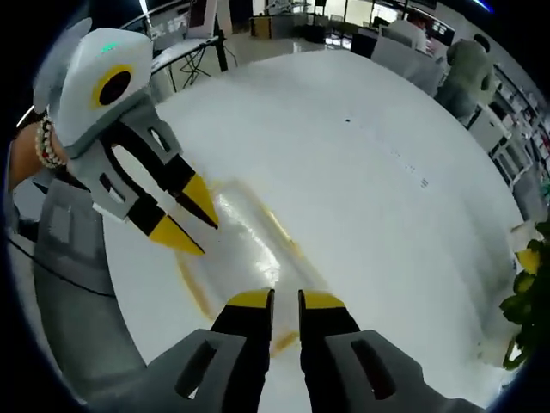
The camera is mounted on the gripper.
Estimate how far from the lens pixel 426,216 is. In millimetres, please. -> 251 mm
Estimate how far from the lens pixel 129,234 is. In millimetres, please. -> 245 mm
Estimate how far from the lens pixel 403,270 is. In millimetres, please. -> 215 mm
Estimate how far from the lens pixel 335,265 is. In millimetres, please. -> 225 mm
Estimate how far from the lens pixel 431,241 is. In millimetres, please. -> 231 mm
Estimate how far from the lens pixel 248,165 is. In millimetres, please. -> 297 mm
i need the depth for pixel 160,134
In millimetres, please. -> 108 mm
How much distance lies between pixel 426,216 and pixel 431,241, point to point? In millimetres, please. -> 47 mm
